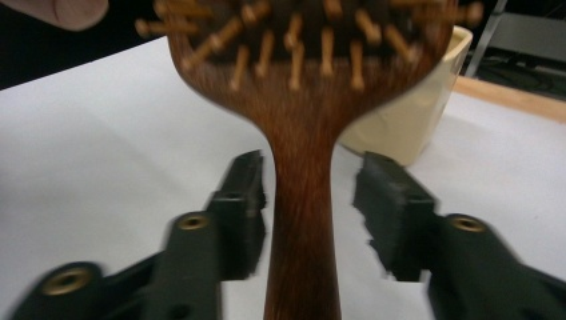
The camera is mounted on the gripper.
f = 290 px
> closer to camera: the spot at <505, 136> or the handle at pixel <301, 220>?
the handle at pixel <301, 220>
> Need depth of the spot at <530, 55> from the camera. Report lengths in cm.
about 132.5 cm
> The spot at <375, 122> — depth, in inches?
about 9.7 in
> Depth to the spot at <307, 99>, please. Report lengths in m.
about 0.086 m
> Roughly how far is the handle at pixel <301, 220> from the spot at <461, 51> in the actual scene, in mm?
about 203 mm
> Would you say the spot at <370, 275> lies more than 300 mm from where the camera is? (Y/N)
N
